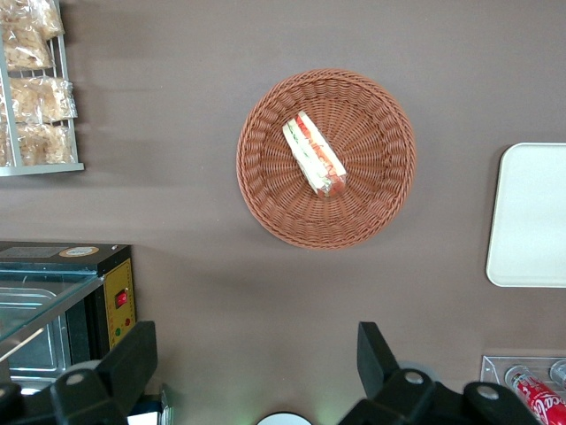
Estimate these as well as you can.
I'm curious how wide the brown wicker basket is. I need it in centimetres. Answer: Approximately 28.9 centimeters.
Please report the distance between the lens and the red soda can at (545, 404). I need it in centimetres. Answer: Approximately 60.1 centimeters.
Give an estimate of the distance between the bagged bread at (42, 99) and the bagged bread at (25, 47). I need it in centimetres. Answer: Approximately 8.1 centimeters.
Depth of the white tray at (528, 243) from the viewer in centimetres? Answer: Approximately 63.2 centimeters.
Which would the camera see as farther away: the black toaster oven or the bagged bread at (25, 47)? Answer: The bagged bread.
